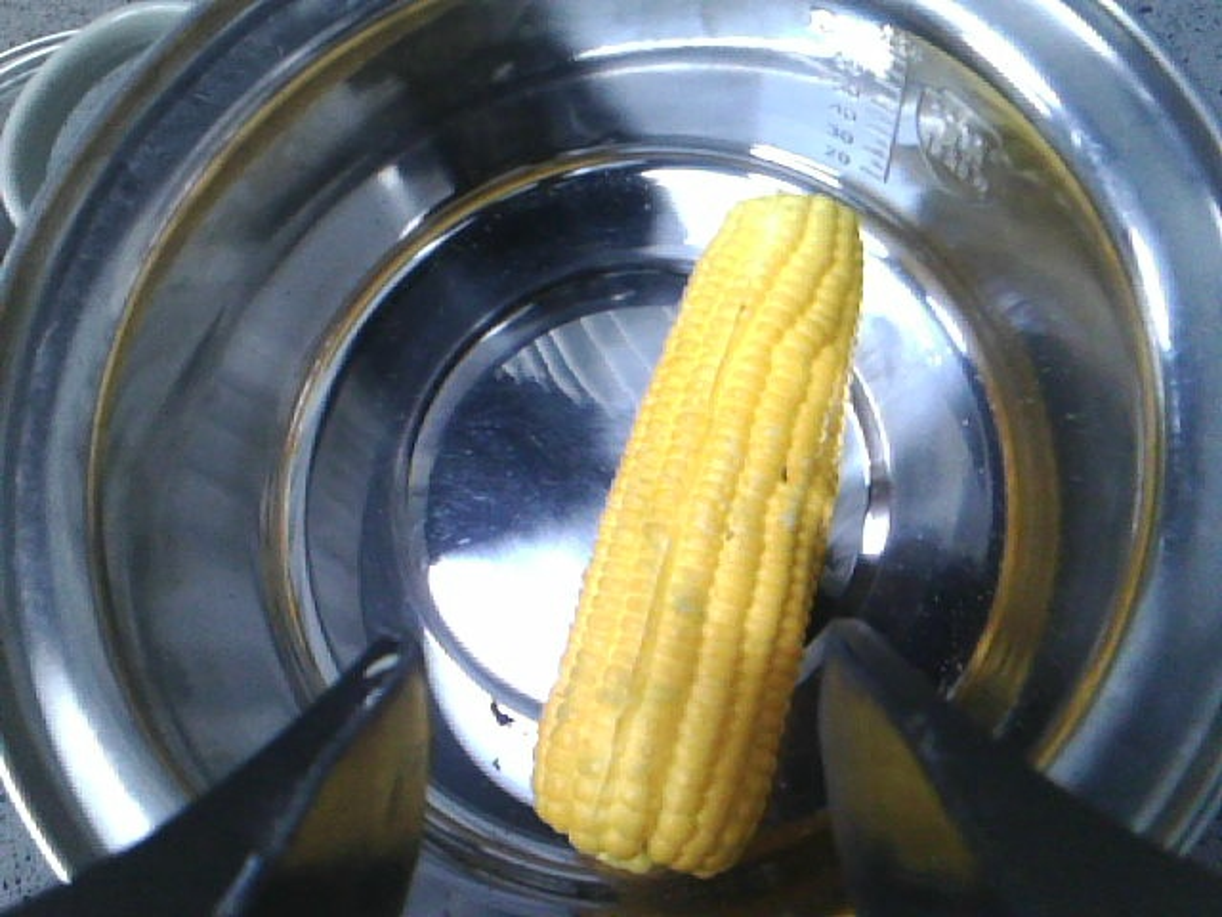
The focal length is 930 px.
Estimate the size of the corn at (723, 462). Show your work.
True size ≈ 14.9 cm
Edges: (629, 868), (786, 196)
Apparent size = √((786 − 629)² + (868 − 196)²) = 690 px
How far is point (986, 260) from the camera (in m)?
0.212
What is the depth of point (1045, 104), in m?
0.166
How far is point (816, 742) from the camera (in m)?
0.207
